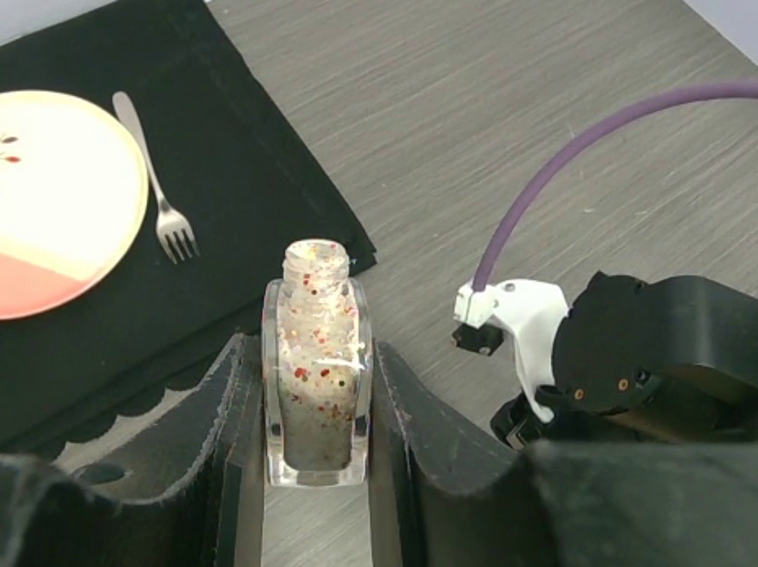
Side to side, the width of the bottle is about 1.9 centimeters.
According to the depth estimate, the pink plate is 50.7 centimeters from the camera.
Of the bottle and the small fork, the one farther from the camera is the small fork.
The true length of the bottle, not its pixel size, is 4.7 centimeters.
